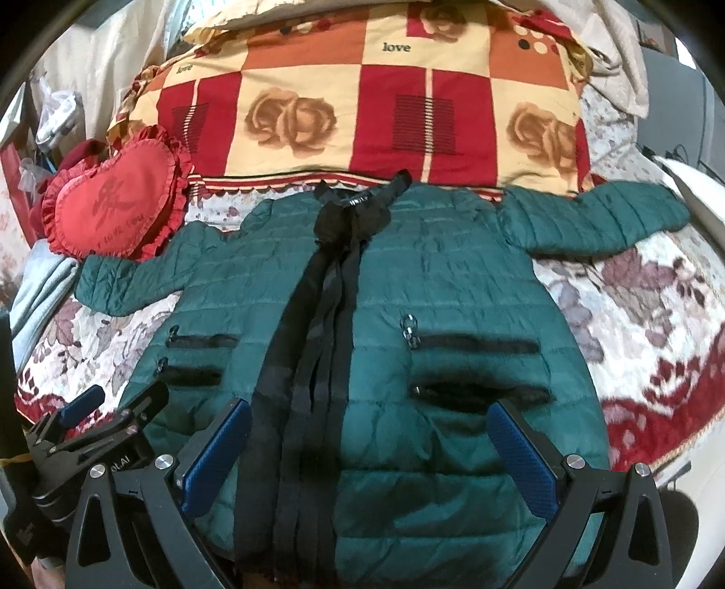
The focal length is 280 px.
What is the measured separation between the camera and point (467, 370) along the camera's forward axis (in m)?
0.197

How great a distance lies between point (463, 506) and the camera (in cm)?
14.0

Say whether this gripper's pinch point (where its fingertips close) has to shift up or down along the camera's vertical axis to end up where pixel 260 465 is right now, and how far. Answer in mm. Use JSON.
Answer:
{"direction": "down", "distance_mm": 62}

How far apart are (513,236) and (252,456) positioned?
35.7 cm

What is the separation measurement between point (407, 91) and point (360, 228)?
1.100 ft

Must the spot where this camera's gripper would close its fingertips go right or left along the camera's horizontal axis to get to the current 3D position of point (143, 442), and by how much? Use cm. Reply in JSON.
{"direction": "left", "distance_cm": 10.9}

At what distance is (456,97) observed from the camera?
0.398 metres

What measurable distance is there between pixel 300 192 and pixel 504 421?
524 millimetres

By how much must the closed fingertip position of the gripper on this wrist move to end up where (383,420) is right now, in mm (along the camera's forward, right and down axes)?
(50, 11, 30)

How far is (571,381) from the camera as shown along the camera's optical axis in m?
0.174

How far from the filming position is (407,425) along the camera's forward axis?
175 millimetres

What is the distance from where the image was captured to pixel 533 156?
1.324 feet

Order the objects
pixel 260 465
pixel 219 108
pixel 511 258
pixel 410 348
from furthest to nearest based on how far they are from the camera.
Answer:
1. pixel 219 108
2. pixel 511 258
3. pixel 410 348
4. pixel 260 465

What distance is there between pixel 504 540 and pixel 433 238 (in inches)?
12.83

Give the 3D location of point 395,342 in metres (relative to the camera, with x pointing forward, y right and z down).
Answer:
(0.221, 0.024, 0.017)

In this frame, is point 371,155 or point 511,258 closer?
point 511,258

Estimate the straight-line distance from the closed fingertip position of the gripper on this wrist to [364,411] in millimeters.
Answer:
60

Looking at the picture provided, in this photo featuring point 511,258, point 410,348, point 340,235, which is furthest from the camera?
point 340,235

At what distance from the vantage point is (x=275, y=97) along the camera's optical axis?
1.374 feet

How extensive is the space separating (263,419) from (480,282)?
0.226 m

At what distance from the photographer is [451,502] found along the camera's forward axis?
5.64 inches

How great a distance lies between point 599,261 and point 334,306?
418 mm

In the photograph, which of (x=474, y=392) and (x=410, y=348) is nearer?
(x=474, y=392)

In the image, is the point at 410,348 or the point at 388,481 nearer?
the point at 388,481

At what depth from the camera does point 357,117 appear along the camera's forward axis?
0.433 metres

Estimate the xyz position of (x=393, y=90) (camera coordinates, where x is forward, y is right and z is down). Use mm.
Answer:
(406, 55, -450)

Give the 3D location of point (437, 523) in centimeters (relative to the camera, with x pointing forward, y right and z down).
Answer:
(13.7, 4.5, 12.7)
